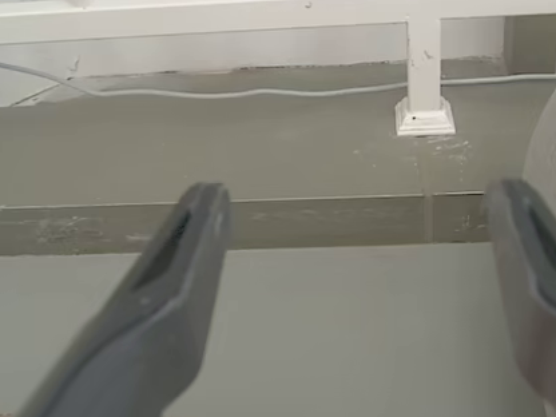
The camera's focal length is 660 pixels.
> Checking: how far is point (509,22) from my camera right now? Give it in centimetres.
88.3
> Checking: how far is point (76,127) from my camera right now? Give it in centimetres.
91.4
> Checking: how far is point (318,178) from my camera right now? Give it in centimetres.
74.6
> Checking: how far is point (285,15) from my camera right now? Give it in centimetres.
72.0
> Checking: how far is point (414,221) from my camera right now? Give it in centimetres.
72.0
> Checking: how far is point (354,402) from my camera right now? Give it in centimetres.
59.9
